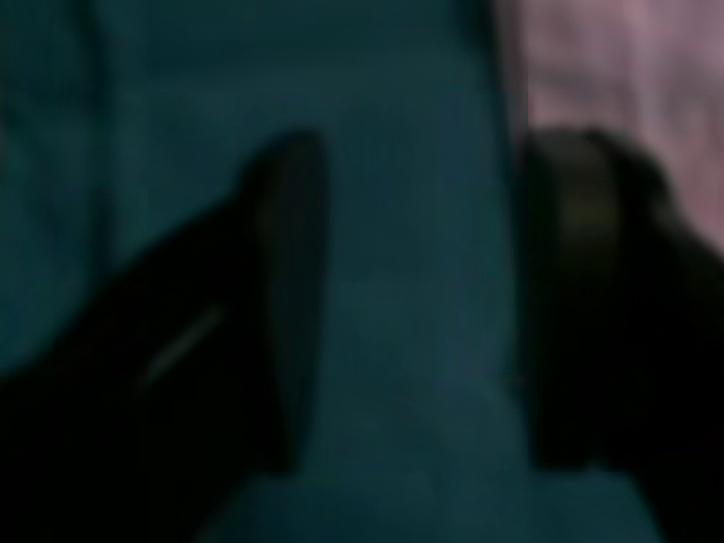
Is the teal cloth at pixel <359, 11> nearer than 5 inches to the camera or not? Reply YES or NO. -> NO.
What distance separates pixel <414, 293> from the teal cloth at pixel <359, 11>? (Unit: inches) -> 2.5
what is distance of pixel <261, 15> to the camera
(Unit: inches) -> 7.4
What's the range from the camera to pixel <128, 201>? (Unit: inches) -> 7.6
